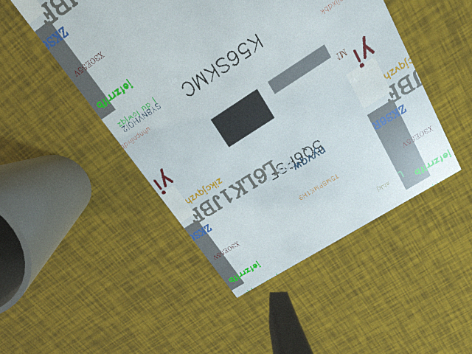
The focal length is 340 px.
| the sheet of paper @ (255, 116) left/right from fingers (inches) | 2.2 to the right |
| the cup L/R of the fingertips | left |
| the sheet of paper vert. offset from the gripper axis, wrist cam (inches) | 1.8 up |
| camera depth of point (468, 207) (inches) | 10.8 |
